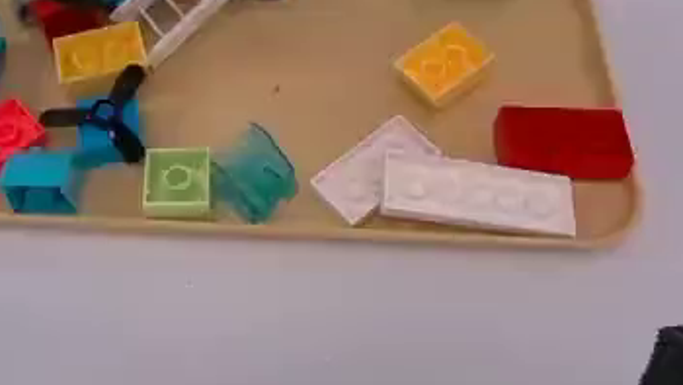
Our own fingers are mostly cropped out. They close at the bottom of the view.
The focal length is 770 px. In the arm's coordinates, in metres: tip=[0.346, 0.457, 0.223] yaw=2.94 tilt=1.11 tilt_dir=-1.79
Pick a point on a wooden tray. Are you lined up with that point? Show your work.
Wooden tray: at (299, 63)
Going straight down, the gripper lands: below the picture
Gap right in the picture ≈ 0.015 m
Gap up in the picture ≈ 0.258 m
Picture right, in the arm's axes = (cos(yaw), sin(yaw)) = (cos(2.94), sin(2.94)) = (-0.980, 0.200)
Picture up, in the arm's axes = (-sin(yaw), cos(yaw)) = (-0.200, -0.980)
Move = gap right × picture right + gap up × picture up = 0.015 × (-0.980, 0.200) + 0.258 × (-0.200, -0.980) = (-0.066, -0.250) m
New position = tip + move = (0.346, 0.457) + (-0.066, -0.250) = (0.280, 0.207) m
Length of the move = √((-0.066)² + (-0.250)²) = 0.259 m
Lined up (within 0.02 m)? 0.259 ≥ 0.02, so no
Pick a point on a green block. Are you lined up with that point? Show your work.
Green block: at (176, 172)
Going straight down, the gripper lands: below the picture
Gap right in the picture ≈ -0.049 m
Gap up in the picture ≈ 0.173 m
Picture right, in the arm's axes = (cos(yaw), sin(yaw)) = (cos(2.94), sin(2.94)) = (-0.980, 0.200)
Picture up, in the arm's axes = (-sin(yaw), cos(yaw)) = (-0.200, -0.980)
Move = gap right × picture right + gap up × picture up = -0.049 × (-0.980, 0.200) + 0.173 × (-0.200, -0.980) = (0.013, -0.179) m
New position = tip + move = (0.346, 0.457) + (0.013, -0.179) = (0.359, 0.278) m
Length of the move = √(0.013² + (-0.179)²) = 0.179 m
Lined up (within 0.02 m)? 0.179 ≥ 0.02, so no
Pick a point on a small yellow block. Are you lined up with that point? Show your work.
Small yellow block: at (445, 63)
Going straight down, the gripper lands: below the picture
Gap right in the picture ≈ 0.094 m
Gap up in the picture ≈ 0.244 m
Picture right, in the arm's axes = (cos(yaw), sin(yaw)) = (cos(2.94), sin(2.94)) = (-0.980, 0.200)
Picture up, in the arm's axes = (-sin(yaw), cos(yaw)) = (-0.200, -0.980)
Move = gap right × picture right + gap up × picture up = 0.094 × (-0.980, 0.200) + 0.244 × (-0.200, -0.980) = (-0.141, -0.220) m
New position = tip + move = (0.346, 0.457) + (-0.141, -0.220) = (0.205, 0.237) m
Length of the move = √((-0.141)² + (-0.220)²) = 0.261 m
Lined up (within 0.02 m)? 0.261 ≥ 0.02, so no
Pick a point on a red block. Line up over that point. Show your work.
Red block: at (562, 141)
Going straight down, the gripper lands: below the picture
Gap right in the picture ≈ 0.148 m
Gap up in the picture ≈ 0.190 m
Picture right, in the arm's axes = (cos(yaw), sin(yaw)) = (cos(2.94), sin(2.94)) = (-0.980, 0.200)
Picture up, in the arm's axes = (-sin(yaw), cos(yaw)) = (-0.200, -0.980)
Move = gap right × picture right + gap up × picture up = 0.148 × (-0.980, 0.200) + 0.190 × (-0.200, -0.980) = (-0.183, -0.157) m
New position = tip + move = (0.346, 0.457) + (-0.183, -0.157) = (0.163, 0.300) m
Length of the move = √((-0.183)² + (-0.157)²) = 0.241 m
Lined up to begin with (within 0.02 m)? 0.241 ≥ 0.02, so no
